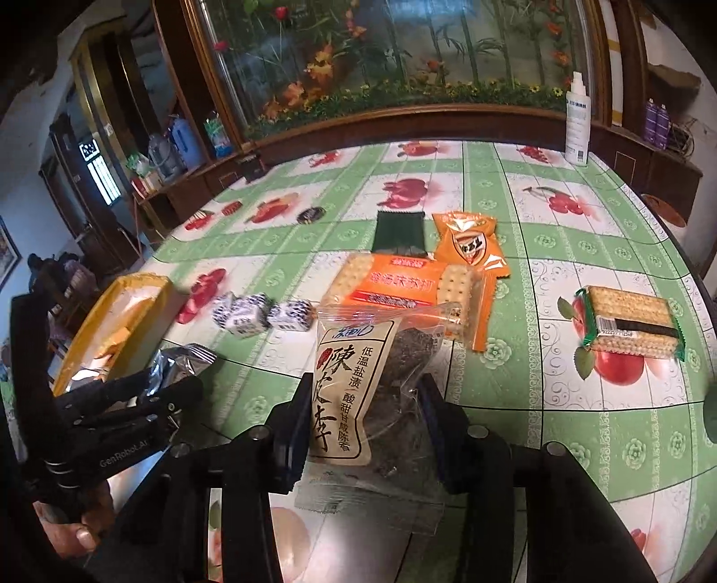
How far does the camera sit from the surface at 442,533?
Close to 10.0 cm.

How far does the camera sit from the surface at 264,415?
Close to 16.6 cm.

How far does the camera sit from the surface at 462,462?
Close to 6.6 cm.

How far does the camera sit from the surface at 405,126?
Close to 96.2 cm.

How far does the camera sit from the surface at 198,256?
Close to 35.4 cm.

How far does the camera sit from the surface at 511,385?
Close to 14.4 cm.

